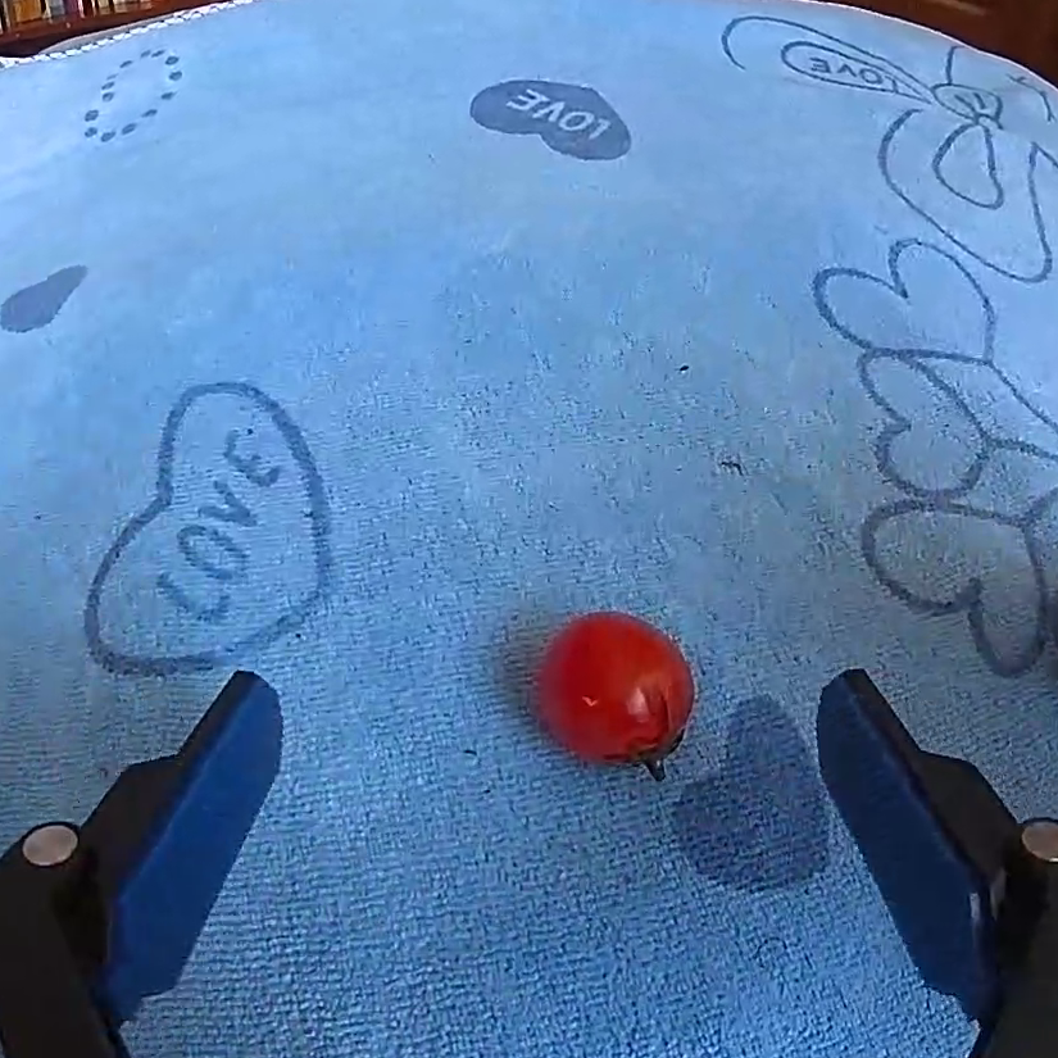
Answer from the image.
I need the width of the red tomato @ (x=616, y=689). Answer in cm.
2.8 cm
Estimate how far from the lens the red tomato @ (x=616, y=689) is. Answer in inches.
4.9 in
